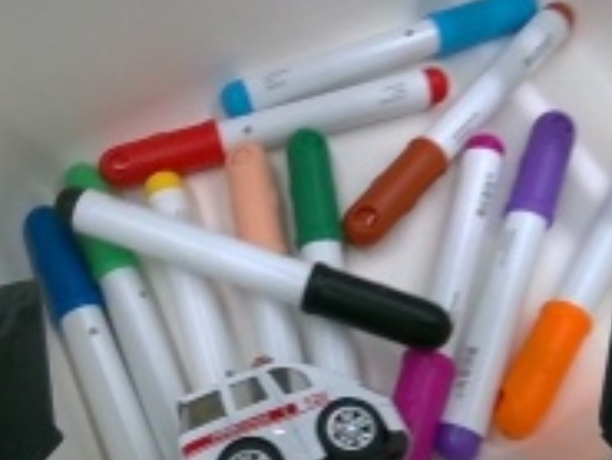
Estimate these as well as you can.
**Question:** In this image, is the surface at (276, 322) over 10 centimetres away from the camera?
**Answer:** Yes

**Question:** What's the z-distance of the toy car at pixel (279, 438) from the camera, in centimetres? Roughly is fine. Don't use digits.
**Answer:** Nineteen centimetres

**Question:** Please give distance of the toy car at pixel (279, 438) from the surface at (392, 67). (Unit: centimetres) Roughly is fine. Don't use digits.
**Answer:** Sixteen centimetres

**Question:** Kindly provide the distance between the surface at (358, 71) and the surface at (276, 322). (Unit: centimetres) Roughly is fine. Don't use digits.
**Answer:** Ten centimetres

